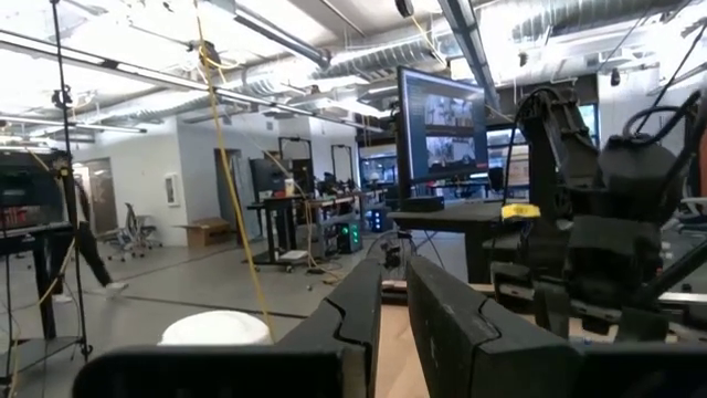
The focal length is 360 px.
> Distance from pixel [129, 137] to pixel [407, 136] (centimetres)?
~653 cm.
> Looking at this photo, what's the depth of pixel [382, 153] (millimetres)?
~5673 mm.
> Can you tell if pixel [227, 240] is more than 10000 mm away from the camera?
No.
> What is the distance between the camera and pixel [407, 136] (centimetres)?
~129 cm.
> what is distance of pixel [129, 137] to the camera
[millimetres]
~6242 mm.
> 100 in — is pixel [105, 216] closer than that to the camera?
No.
